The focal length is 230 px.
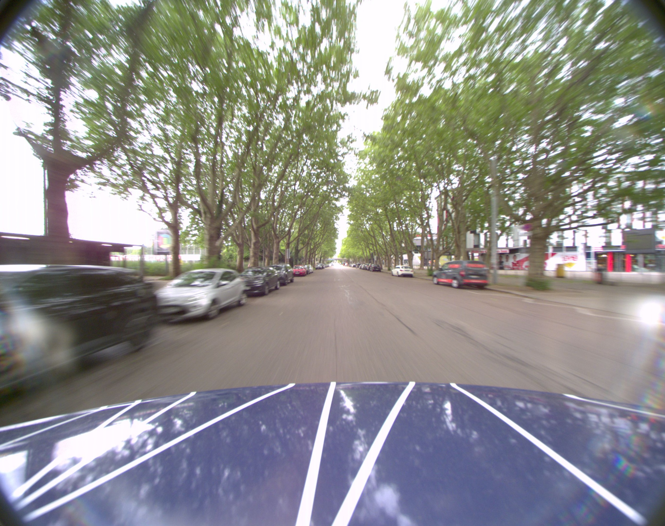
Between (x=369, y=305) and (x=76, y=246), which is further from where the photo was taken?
(x=369, y=305)

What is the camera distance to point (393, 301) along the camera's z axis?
9.90 metres

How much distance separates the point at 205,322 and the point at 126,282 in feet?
8.35

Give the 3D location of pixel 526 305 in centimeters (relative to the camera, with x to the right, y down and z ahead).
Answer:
(773, 159, 935)

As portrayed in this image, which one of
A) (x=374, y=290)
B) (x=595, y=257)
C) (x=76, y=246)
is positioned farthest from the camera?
(x=595, y=257)

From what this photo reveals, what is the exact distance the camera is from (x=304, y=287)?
16.2 metres

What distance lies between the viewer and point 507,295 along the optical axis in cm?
1257

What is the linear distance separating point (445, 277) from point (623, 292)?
8.38m

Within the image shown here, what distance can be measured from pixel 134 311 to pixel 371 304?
724cm

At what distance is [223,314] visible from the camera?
832 centimetres

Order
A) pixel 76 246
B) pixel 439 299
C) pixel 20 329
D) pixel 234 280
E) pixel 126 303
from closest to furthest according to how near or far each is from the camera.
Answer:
pixel 20 329 → pixel 126 303 → pixel 76 246 → pixel 234 280 → pixel 439 299

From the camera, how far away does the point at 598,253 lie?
1485 inches

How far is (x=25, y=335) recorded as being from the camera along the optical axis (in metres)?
2.80

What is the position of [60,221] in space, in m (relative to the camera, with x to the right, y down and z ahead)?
(-6.73, -1.10, 5.75)

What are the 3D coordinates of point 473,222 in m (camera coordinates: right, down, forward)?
(23.80, -7.26, 39.63)

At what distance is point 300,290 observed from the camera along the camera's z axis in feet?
49.1

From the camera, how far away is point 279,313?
326 inches

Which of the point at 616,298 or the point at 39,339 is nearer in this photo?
the point at 39,339

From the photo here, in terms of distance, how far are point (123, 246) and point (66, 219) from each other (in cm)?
2226

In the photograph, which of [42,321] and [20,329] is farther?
[42,321]

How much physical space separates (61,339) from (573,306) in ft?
48.0

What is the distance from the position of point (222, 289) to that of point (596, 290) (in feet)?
61.3

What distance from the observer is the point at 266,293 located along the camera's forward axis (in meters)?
12.2
